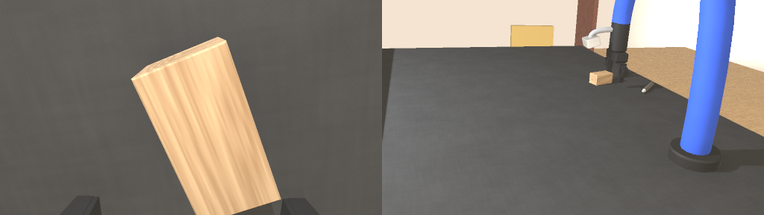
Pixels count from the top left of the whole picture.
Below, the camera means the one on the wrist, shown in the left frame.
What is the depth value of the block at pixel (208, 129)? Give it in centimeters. I'd say 8.2 cm.
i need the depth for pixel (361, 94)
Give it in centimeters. I'd say 10.7 cm.
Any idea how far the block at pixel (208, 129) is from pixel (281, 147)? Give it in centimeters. 5.0 cm
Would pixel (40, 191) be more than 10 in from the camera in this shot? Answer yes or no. No
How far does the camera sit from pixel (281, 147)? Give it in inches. 4.5 in, roughly.
